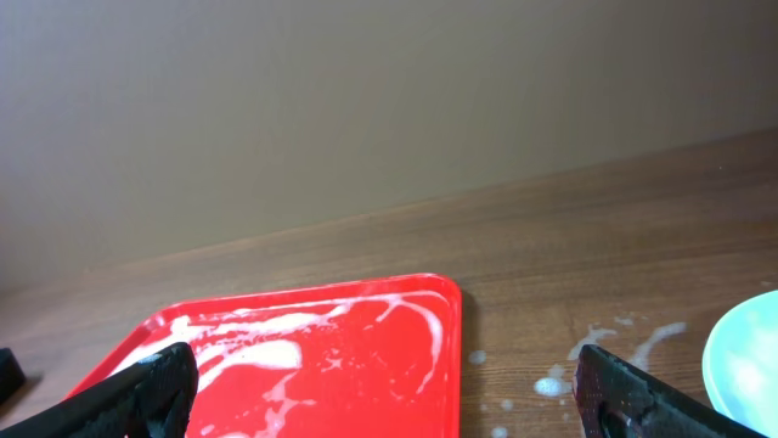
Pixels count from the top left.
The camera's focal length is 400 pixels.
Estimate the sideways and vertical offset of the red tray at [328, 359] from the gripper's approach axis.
In gripper coordinates, pointing the fingers straight at the red tray at [328, 359] calls for a shift of 5.4 cm left and 20.3 cm down.

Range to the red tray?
From the lens, the red tray is about 36.9 cm away.

